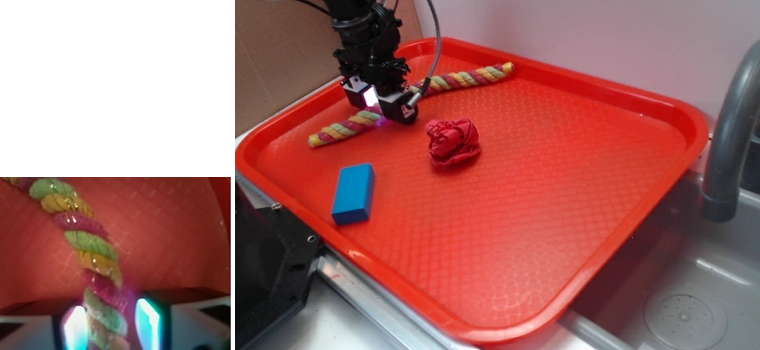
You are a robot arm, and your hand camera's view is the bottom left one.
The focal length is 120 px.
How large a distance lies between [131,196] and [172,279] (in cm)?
5.4

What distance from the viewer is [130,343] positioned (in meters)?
0.066

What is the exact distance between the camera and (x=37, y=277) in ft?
0.214

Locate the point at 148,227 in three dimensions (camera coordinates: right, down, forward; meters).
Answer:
(0.022, -0.021, 0.067)

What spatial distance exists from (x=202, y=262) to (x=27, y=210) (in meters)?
0.108

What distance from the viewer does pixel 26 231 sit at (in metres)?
0.065

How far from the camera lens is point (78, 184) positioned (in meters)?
0.066

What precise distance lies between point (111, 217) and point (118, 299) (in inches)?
1.79

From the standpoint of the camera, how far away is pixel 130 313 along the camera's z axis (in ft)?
0.217

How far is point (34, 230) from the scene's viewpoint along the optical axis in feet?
0.214

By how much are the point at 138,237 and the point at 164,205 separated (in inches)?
0.99

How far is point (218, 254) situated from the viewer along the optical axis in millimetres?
68

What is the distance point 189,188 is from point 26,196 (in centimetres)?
9.8

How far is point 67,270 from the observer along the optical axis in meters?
0.066

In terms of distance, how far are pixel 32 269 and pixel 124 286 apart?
0.172 ft

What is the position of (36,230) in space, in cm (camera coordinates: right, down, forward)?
(-4.1, -1.9, 6.5)

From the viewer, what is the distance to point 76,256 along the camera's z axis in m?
0.066

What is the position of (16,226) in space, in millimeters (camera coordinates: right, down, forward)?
(-55, -23, 65)
